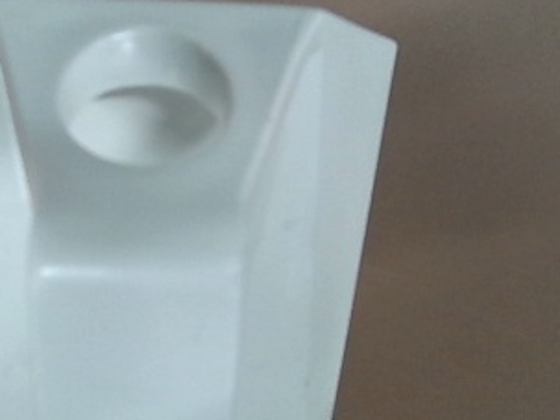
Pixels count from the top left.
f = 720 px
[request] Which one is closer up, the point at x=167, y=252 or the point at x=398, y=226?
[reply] The point at x=167, y=252.
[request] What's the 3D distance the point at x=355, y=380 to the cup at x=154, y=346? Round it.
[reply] 33 cm.
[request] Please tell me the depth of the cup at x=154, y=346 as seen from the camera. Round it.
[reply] 10 cm.
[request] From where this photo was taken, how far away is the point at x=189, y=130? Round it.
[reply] 11 cm.
